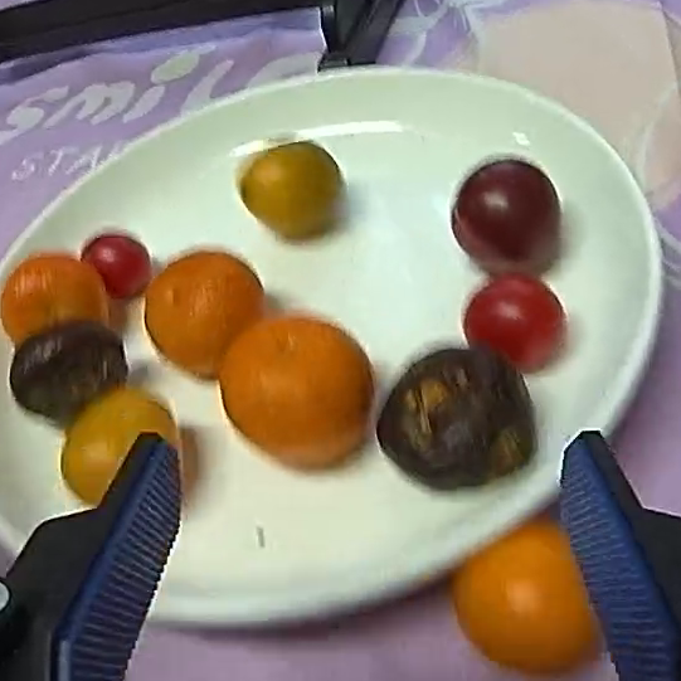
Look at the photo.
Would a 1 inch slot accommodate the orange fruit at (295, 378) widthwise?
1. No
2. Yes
1
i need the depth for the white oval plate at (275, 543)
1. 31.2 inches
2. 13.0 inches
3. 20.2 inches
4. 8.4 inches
4
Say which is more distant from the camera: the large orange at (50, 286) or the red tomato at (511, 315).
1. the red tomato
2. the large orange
2
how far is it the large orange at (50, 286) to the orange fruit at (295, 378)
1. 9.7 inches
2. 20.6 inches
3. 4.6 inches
3
